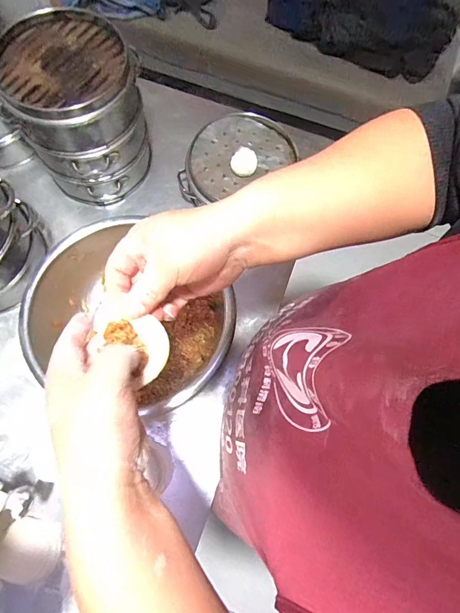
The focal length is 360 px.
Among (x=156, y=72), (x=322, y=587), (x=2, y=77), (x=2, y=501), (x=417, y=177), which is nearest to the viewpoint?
(x=322, y=587)

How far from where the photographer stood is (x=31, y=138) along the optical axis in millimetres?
532

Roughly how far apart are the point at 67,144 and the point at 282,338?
0.47 meters

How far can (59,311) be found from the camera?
556 mm

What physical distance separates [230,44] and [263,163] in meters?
1.09

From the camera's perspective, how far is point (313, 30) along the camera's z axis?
4.921 feet

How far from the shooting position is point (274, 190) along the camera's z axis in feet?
0.92

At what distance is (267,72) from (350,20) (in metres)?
0.32

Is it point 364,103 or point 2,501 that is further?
point 364,103

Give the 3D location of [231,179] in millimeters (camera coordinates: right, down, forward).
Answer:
(1, -214, 621)

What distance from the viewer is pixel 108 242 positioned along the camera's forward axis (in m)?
0.56

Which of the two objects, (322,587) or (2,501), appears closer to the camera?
(322,587)

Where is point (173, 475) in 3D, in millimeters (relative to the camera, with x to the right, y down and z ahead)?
(-85, 253, 524)

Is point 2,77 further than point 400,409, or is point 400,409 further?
point 2,77

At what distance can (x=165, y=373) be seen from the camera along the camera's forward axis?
0.54 m

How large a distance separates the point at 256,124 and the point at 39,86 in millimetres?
345

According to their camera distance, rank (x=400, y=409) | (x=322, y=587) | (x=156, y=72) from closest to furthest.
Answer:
(x=400, y=409)
(x=322, y=587)
(x=156, y=72)

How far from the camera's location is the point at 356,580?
16.7 centimetres

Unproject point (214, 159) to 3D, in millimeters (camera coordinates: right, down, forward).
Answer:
(-28, -250, 629)

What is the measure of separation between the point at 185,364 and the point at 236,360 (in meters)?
0.09

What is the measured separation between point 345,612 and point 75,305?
1.720ft

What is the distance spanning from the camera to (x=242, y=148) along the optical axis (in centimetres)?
61.4

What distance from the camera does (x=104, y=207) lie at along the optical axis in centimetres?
67.1
